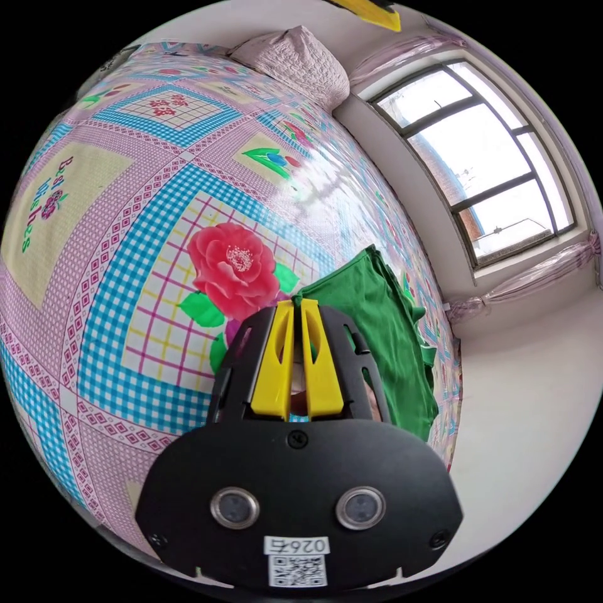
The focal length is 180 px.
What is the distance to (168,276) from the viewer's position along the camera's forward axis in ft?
0.50

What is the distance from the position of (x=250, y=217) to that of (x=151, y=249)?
0.487 feet

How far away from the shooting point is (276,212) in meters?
0.28

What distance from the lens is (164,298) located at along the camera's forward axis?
147 millimetres

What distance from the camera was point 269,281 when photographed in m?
0.24

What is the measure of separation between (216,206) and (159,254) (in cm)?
10.7

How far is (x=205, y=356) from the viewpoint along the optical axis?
0.532 feet

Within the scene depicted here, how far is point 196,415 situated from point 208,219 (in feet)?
0.75

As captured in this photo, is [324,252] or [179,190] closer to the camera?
[179,190]

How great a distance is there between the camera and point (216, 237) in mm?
199

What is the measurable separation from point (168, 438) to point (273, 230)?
0.30m

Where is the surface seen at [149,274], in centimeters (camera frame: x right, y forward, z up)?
(-15.7, 14.0, 3.3)

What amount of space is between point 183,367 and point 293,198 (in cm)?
34.9

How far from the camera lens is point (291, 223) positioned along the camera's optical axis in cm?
29.8

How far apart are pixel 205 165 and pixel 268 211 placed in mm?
136

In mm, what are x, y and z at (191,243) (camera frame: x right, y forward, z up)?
(-130, 176, 73)

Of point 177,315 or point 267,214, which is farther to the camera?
point 267,214

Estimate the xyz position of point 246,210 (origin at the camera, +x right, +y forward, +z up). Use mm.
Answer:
(-86, 240, 146)

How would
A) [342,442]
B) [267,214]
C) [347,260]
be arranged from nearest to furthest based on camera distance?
[342,442], [267,214], [347,260]

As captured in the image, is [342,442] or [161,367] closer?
[342,442]

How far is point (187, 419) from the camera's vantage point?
131mm

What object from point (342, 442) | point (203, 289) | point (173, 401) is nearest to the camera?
point (342, 442)

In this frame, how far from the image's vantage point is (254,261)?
0.23 meters
